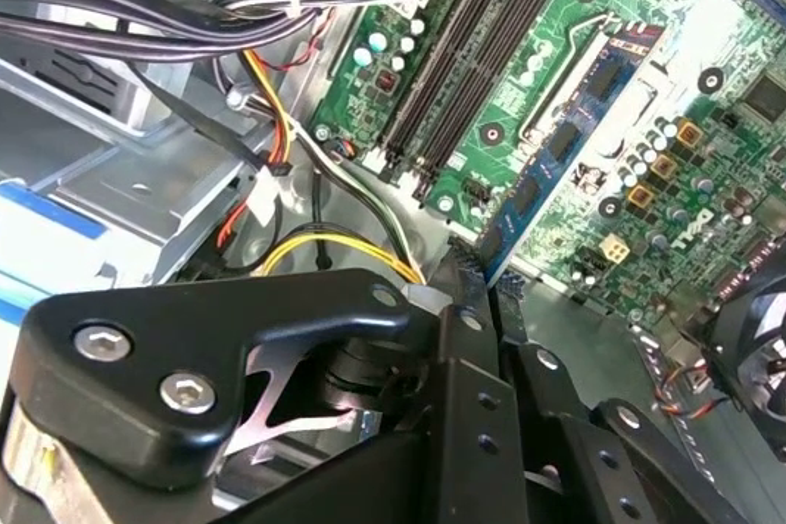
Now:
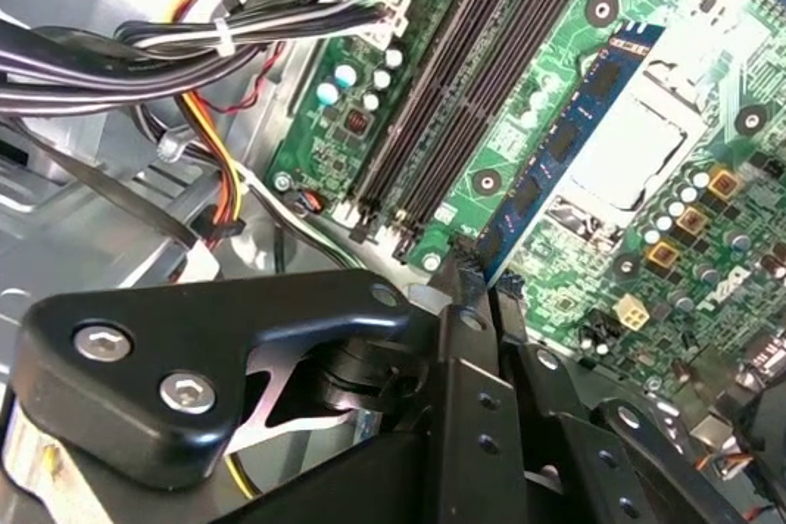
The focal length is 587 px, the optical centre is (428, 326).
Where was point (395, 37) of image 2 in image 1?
[419, 9]
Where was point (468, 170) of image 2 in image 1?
[477, 123]
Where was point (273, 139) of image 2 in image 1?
[314, 98]
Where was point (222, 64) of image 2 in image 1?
[289, 24]
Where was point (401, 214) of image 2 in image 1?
[420, 160]
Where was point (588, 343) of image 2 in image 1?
[578, 275]
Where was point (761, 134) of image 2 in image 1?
[719, 93]
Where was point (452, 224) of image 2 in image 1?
[463, 170]
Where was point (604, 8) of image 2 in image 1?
out of view
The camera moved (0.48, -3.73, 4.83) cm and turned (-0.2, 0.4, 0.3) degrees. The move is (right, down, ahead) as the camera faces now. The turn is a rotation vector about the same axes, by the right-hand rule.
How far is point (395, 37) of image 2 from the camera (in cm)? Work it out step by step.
Match in image 1: (419, 9)
Lens distortion: small
With the camera's turn undone = (419, 9) rotated by (0.2, -0.4, -0.3) degrees = (413, 6)
Parallax in y = 6 - 37 = -31 px
Pixels from centre = 6 - 326 = -320 px
Depth = (focal length * move down - pixels from centre * move ahead) / parallax = (587 * (-3.73) - (-320) * 4.83) / (-31) = (-2189.51 - (-1545.6)) / (-31) = -643.91 / (-31) = 20.8 cm
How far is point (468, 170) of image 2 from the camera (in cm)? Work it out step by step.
Match in image 1: (477, 123)
Lens distortion: small
With the camera's turn undone = (477, 123) rotated by (0.2, -0.4, -0.3) degrees = (472, 121)
Parallax in y = 121 - 170 = -49 px
Pixels from centre = 121 - 326 = -205 px
Depth = (focal length * move down - pixels from centre * move ahead) / parallax = (587 * (-3.73) - (-205) * 4.83) / (-49) = (-2189.51 - (-990.15)) / (-49) = -1199.36 / (-49) = 24.5 cm
